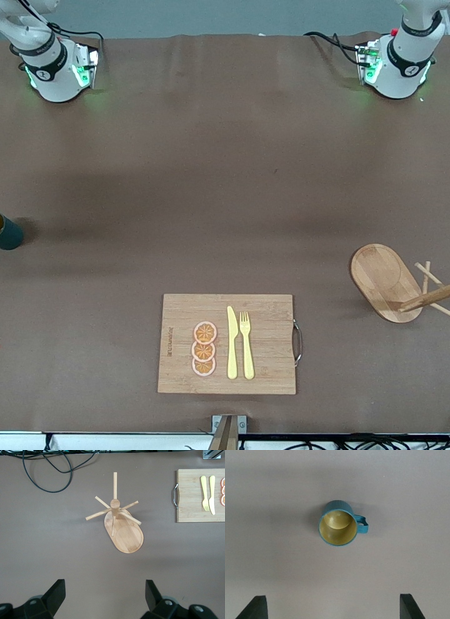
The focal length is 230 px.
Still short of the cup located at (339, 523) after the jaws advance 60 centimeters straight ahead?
no
